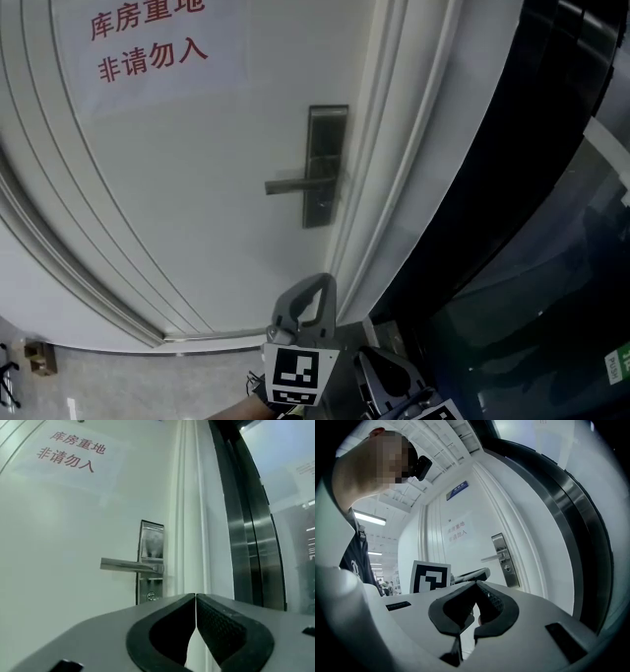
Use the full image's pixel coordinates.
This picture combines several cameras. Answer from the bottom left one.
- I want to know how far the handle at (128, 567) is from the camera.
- 23.0 centimeters
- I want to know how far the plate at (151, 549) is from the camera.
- 31.9 centimeters
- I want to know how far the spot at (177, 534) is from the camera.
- 33.5 centimeters
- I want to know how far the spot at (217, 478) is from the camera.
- 52.6 centimeters
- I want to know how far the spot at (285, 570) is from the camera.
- 31.6 centimeters
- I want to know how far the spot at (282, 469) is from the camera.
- 31.7 centimeters
